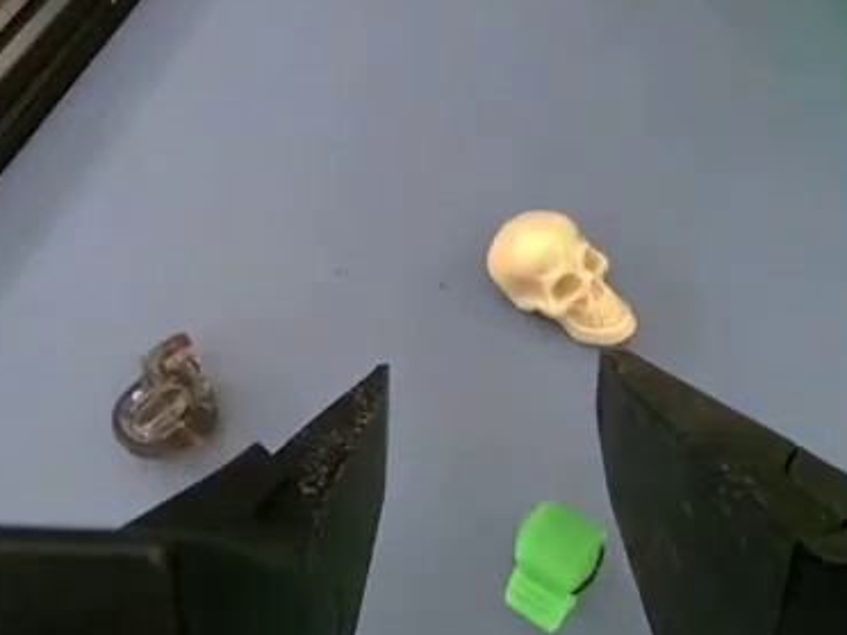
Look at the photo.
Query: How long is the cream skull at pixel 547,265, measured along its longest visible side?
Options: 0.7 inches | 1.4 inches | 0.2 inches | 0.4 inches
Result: 1.4 inches
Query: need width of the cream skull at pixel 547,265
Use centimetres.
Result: 1.8 centimetres
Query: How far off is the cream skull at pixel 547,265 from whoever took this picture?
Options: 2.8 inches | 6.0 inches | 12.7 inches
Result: 6.0 inches
